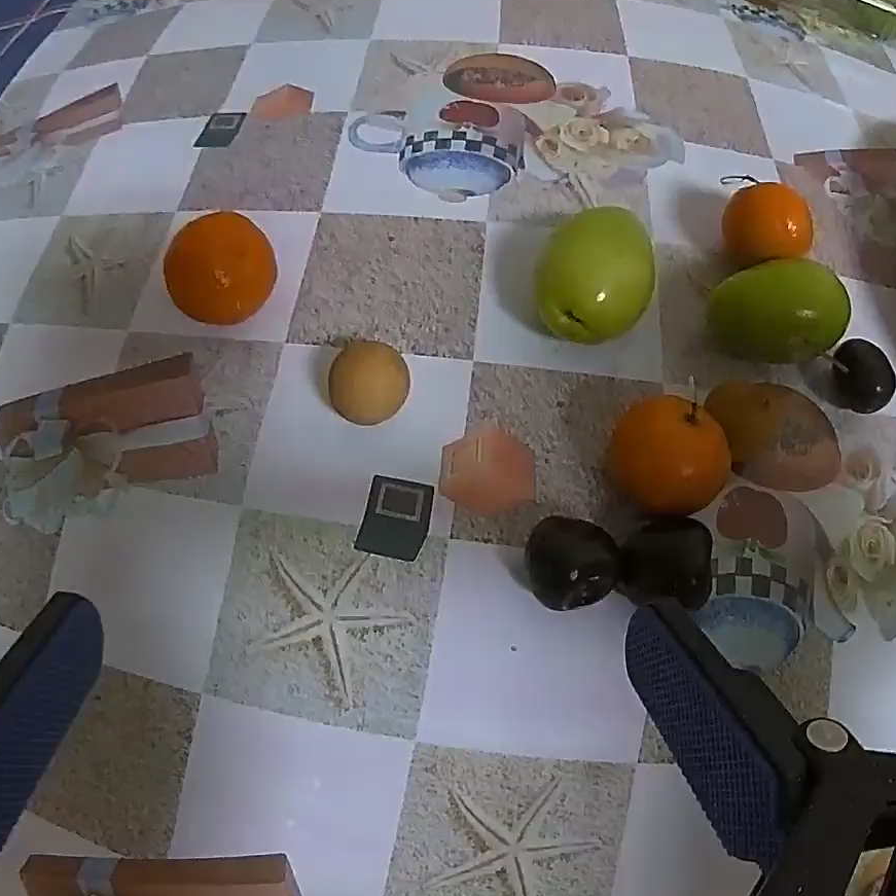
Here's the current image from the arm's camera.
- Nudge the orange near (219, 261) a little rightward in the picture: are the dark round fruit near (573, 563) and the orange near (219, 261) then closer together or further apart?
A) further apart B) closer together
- B)
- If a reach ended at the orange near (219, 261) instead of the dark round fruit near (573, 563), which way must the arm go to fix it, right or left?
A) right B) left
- A)
